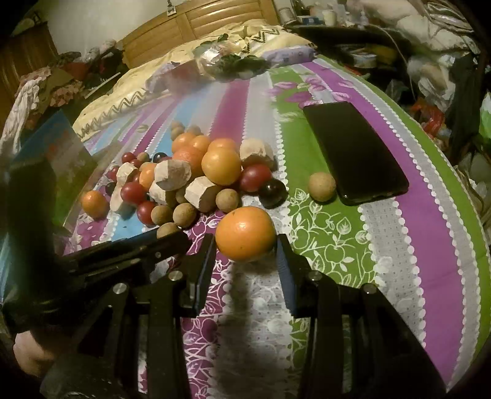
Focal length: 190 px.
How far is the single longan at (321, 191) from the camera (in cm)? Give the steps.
Physical size ≈ 2.7 cm
Endpoints: (320, 171), (323, 204)
Apparent size = √((323 − 320)² + (204 − 171)²) = 33 px
Distance = focal length × physical size ÷ apparent size = 190 × 2.7 ÷ 33 = 15.5 cm
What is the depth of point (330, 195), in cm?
14.2
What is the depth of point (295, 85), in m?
0.300
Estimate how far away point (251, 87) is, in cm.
35.8
